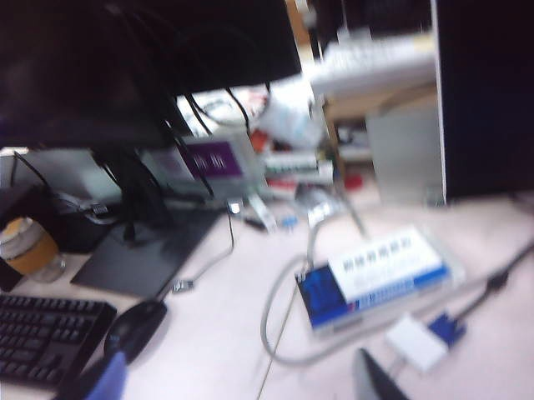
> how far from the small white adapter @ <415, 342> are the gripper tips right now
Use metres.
0.396 m
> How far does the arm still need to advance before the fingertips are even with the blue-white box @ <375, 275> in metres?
0.331 m
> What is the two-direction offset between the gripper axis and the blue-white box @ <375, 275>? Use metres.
Right 0.142 m, down 0.253 m
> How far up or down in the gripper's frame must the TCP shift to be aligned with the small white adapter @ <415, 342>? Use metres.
Down 0.269 m
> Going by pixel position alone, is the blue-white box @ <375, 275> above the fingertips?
Yes
